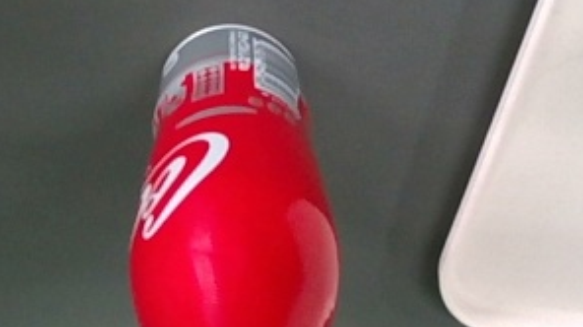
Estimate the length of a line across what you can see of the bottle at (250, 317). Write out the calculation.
Physical size ~ 4.2 cm
Endpoints: (138, 317), (331, 317)
Size in pixels = 331 - 138 = 193 px
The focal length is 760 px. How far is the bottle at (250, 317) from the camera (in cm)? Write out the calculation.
Depth = focal length * physical size / size in pixels = 760 * 4.2 / 193 = 16.5 cm
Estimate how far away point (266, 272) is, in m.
0.158
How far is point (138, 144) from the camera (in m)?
0.288
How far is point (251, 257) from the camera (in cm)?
15.9
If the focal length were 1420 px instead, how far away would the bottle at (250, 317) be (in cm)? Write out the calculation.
Depth = focal length * physical size / size in pixels = 1420 * 4.2 / 193 = 30.9 cm
